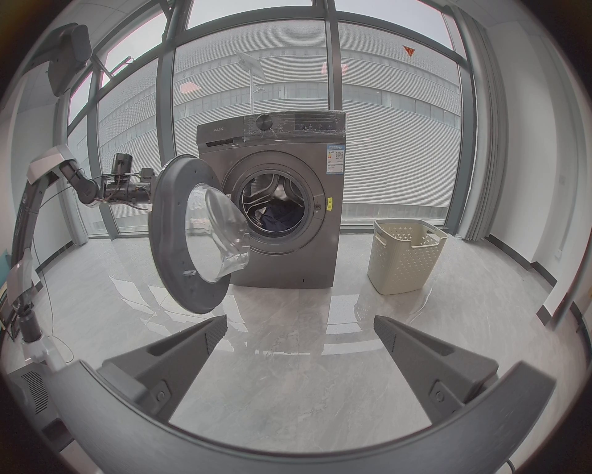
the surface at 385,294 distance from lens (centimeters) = 77
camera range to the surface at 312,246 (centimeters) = 72
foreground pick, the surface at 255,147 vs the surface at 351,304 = surface at 255,147
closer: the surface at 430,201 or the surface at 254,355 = surface at 254,355
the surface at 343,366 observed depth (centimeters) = 48
